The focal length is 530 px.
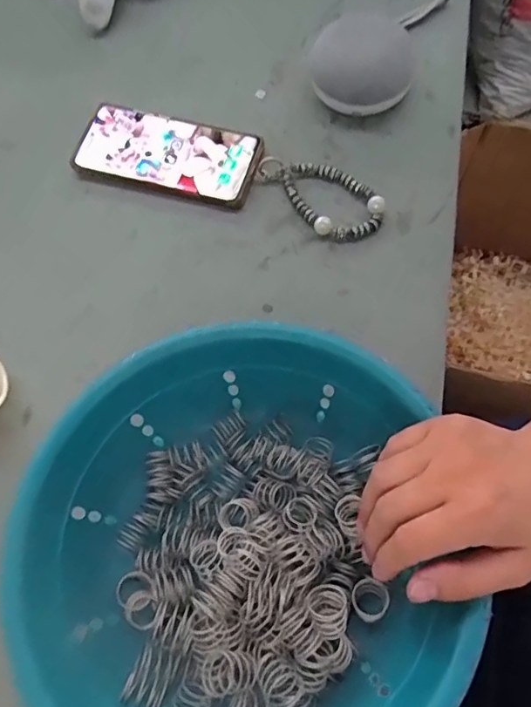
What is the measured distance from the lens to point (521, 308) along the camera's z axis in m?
0.970

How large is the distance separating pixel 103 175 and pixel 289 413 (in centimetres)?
28.8

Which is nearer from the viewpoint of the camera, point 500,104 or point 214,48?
point 214,48

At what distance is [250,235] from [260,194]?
4.3 cm

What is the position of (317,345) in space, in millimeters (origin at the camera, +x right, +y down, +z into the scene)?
(34, -5, 342)

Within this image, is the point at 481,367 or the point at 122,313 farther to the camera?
the point at 481,367

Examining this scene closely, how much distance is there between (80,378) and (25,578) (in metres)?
0.189

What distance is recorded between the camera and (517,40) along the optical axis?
1114 mm

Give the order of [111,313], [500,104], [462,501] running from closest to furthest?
1. [462,501]
2. [111,313]
3. [500,104]

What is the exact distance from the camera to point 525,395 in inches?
27.79

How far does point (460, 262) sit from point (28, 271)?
2.901ft

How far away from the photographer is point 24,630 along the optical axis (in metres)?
0.278

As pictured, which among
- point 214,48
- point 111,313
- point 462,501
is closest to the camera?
point 462,501

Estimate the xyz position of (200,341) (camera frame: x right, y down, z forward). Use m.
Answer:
(-0.042, -0.008, 0.345)

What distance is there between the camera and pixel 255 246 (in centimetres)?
47.7

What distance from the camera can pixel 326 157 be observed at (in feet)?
1.669

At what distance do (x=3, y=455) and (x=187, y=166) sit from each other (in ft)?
0.969

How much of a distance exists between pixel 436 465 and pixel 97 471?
0.751 feet

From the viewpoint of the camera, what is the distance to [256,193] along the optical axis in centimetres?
49.4

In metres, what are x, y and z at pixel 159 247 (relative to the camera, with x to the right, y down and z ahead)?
(-0.095, -0.095, 0.481)

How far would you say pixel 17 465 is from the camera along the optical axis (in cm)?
40.8

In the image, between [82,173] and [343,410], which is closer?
[343,410]

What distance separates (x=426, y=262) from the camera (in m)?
0.458
